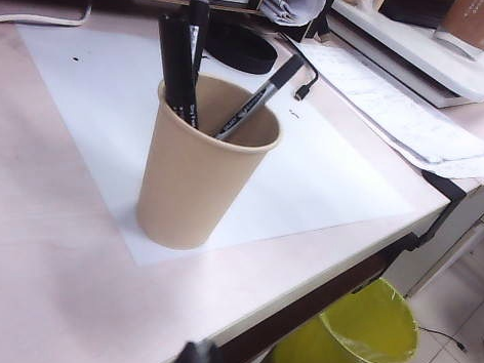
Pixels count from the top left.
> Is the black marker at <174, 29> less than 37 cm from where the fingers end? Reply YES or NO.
YES.
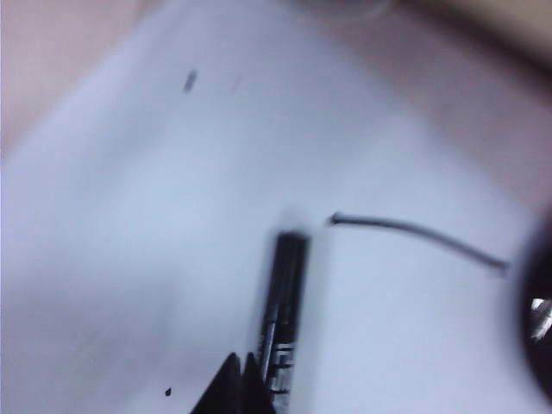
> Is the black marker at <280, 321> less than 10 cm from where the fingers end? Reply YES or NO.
YES.
